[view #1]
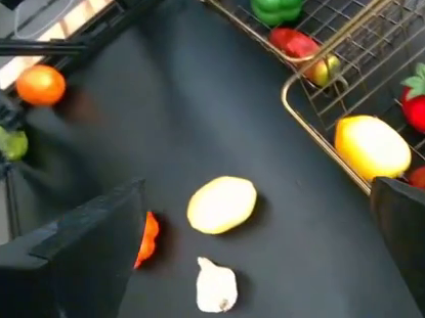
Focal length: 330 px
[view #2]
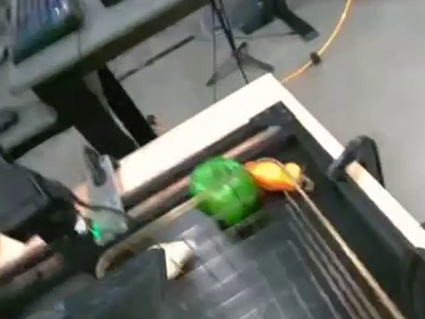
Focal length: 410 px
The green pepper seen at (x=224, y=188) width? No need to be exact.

8 centimeters

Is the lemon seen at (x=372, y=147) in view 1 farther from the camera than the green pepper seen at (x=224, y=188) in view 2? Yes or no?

No

